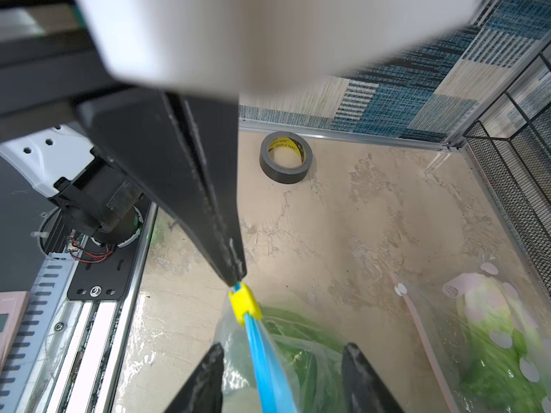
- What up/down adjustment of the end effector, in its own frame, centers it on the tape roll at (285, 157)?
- Down by 8.9 cm
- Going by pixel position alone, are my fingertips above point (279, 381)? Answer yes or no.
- Yes
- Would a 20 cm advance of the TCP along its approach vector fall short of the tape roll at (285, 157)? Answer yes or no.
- Yes
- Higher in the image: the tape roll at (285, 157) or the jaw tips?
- The tape roll at (285, 157)
